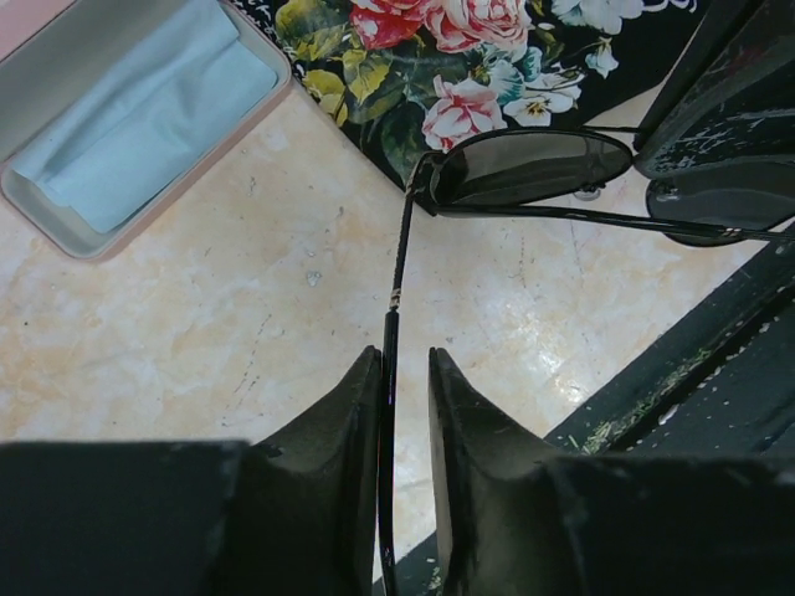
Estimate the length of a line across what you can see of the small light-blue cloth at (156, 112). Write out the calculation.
Real size ≈ 13.9 cm
Opposite edges: (56, 203), (238, 39)
Size in pixels = √((238 - 56)² + (203 - 39)²) = 245 px
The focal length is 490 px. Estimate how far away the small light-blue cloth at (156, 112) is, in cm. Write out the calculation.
Depth = focal length · real size / size in pixels = 490 · 13.9 / 245 = 27.8 cm
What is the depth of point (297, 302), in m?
0.284
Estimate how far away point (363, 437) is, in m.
0.084
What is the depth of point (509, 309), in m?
0.305
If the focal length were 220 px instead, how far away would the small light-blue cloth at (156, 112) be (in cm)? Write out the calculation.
Depth = focal length · real size / size in pixels = 220 · 13.9 / 245 = 12.5 cm
